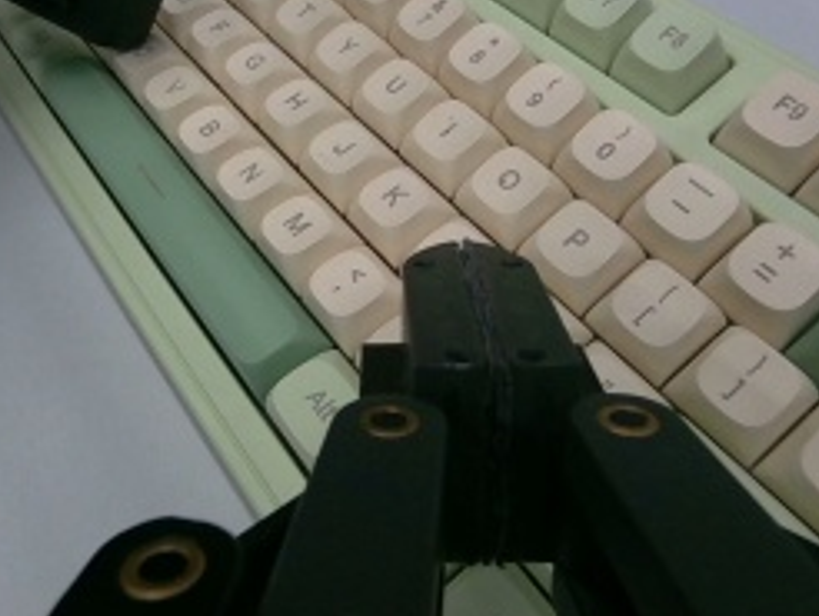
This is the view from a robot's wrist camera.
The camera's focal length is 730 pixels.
how far is the keyboard at [417, 81] from the green spacebar at [254, 317] in real life
(a) 27.8 cm
(b) 6.5 cm
(c) 13.4 cm
b
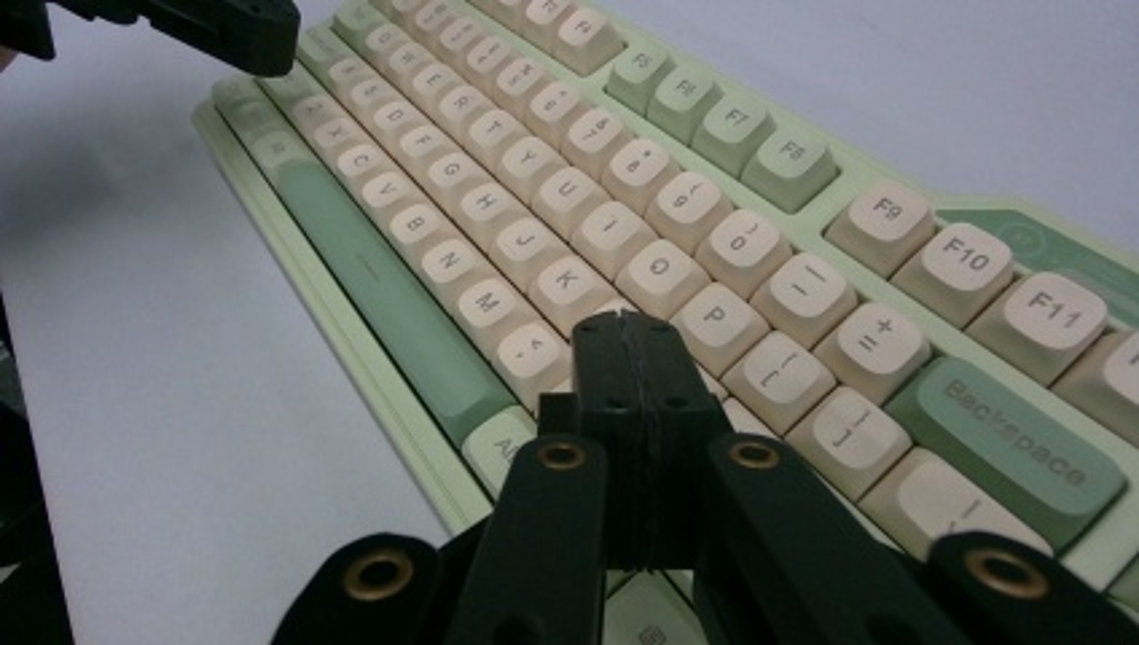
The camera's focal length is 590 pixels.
how far is the keyboard at [503, 173] from the green spacebar at [452, 380] in real life
(a) 3.3 cm
(b) 1.6 cm
(c) 6.8 cm
c
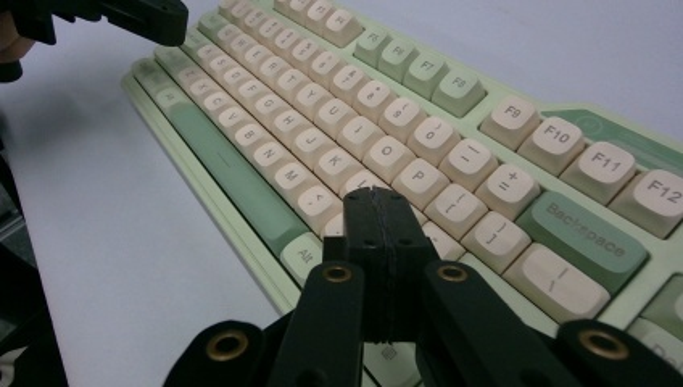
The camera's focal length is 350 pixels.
how far is the keyboard at [302, 108] from the green spacebar at [277, 226] in real life
(a) 6.9 cm
(b) 24.5 cm
(c) 13.0 cm
a
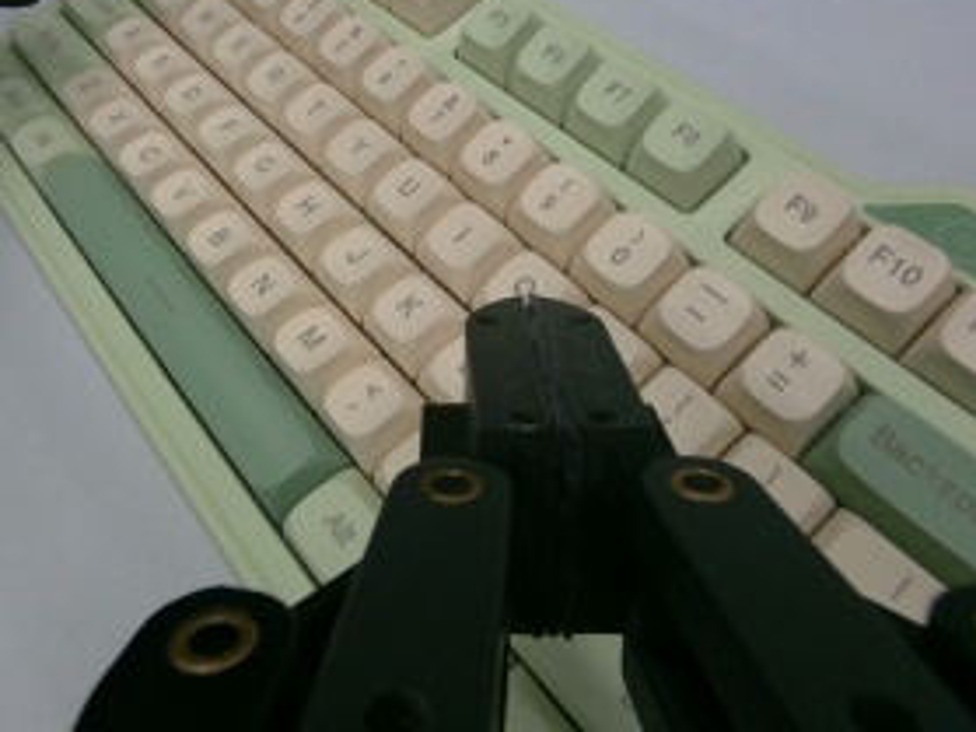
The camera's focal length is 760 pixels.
how far is the green spacebar at [285, 453] from the keyboard at [316, 145] in real life
(a) 1.9 cm
(b) 3.0 cm
(c) 4.9 cm
(d) 7.8 cm
d
